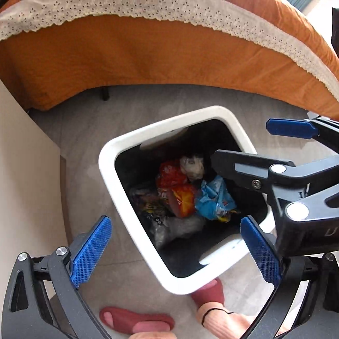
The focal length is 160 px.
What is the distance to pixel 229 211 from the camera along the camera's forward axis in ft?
0.913

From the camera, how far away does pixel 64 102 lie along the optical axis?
0.482 metres

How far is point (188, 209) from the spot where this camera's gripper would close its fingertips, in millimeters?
190

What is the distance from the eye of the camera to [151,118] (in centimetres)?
53.1

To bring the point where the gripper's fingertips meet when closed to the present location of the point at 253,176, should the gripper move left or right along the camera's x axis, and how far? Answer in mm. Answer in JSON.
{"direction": "right", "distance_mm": 36}

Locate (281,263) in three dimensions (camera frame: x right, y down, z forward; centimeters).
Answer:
(5.4, 4.5, 5.4)

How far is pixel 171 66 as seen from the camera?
365 millimetres

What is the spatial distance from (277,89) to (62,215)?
820 mm

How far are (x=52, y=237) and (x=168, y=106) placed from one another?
54.3 cm

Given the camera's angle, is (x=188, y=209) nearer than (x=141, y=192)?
Yes

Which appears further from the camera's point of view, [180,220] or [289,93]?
[289,93]

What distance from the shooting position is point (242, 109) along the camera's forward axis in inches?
25.05

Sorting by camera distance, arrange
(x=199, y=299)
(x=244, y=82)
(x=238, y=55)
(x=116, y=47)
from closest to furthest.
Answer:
(x=116, y=47) → (x=238, y=55) → (x=199, y=299) → (x=244, y=82)

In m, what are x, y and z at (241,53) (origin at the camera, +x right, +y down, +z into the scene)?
(0.189, -0.311, 0.313)

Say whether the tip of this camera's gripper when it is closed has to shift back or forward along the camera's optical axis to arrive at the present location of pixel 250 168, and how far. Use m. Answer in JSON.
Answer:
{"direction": "back", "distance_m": 0.053}

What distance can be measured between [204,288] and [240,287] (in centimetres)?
18.1

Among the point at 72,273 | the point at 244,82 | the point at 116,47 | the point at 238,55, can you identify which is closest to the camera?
the point at 72,273

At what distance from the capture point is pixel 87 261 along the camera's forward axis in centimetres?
7.0

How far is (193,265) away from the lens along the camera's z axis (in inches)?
7.62

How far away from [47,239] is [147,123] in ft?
1.467

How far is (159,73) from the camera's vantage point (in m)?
0.391

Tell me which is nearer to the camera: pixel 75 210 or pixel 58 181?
pixel 58 181

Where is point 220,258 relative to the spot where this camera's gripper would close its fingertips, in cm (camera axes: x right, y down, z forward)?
(6.0, 7.3, 4.3)

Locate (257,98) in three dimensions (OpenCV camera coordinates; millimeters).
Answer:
(453, -377, 688)

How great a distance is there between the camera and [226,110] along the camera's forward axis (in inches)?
8.92

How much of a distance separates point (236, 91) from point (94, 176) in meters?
0.709

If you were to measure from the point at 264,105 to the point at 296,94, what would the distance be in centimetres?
22.0
